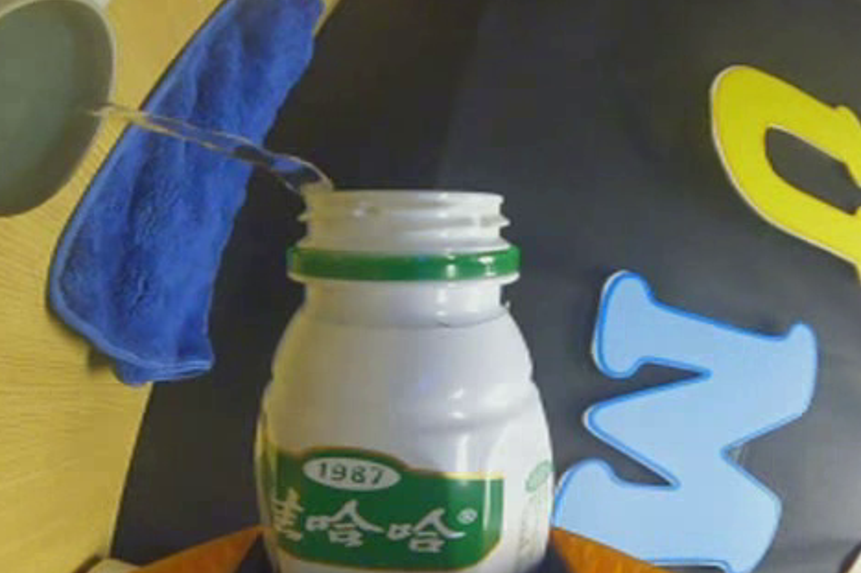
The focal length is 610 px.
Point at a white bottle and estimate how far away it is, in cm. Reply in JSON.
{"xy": [404, 472], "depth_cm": 9.9}
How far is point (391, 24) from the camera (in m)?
0.61
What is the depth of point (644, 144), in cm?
55.2
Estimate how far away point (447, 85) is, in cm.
57.5
